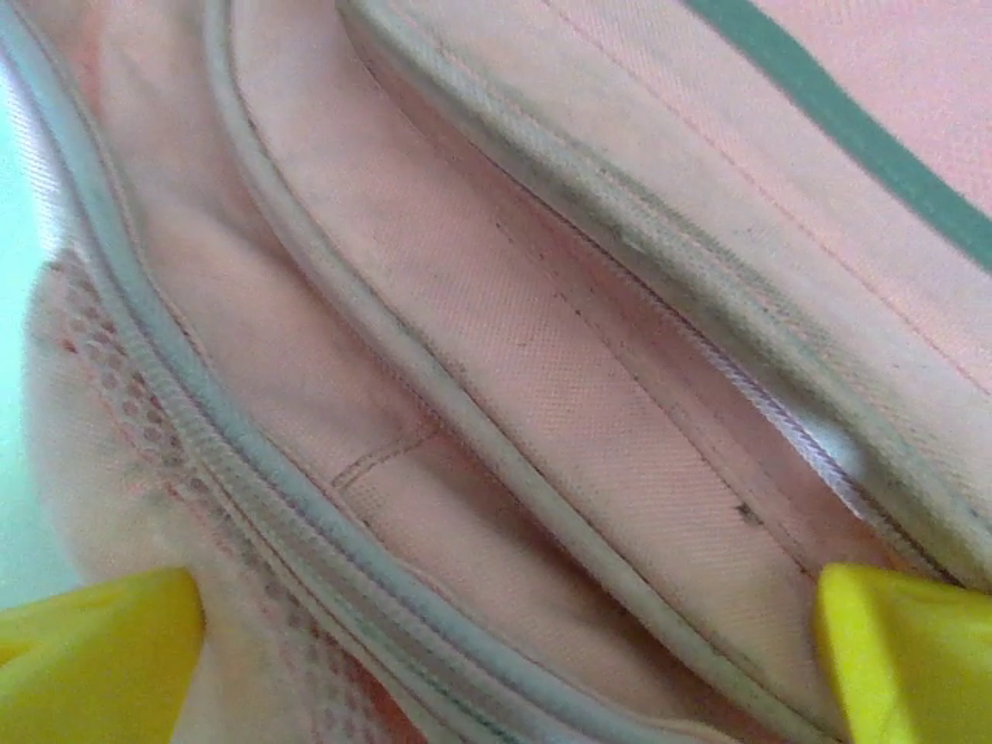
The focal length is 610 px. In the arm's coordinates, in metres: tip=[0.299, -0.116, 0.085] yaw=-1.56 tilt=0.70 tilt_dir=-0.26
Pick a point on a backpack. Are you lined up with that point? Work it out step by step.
Backpack: pixel (504, 337)
Where the gripper would land if lowered vertically: (508, 594)
Offset right in the image ≈ -0.002 m
Offset up in the image ≈ 0.039 m
Image right, in the arm's axes = (cos(yaw), sin(yaw)) = (cos(-1.56), sin(-1.56)) = (0.011, -1.000)
Image up, in the arm's axes = (-sin(yaw), cos(yaw)) = (1.000, 0.011)
Move = offset right · image right + offset up · image up = -0.002 · (0.011, -1.000) + 0.039 · (1.000, 0.011) = (0.039, 0.002) m
Target = tip + move = (0.299, -0.116) + (0.039, 0.002) = (0.338, -0.114) m
Length of the move = √(0.039² + 0.002²) = 0.039 m
Lined up (within 0.02 m)? 0.039 ≥ 0.02, so no
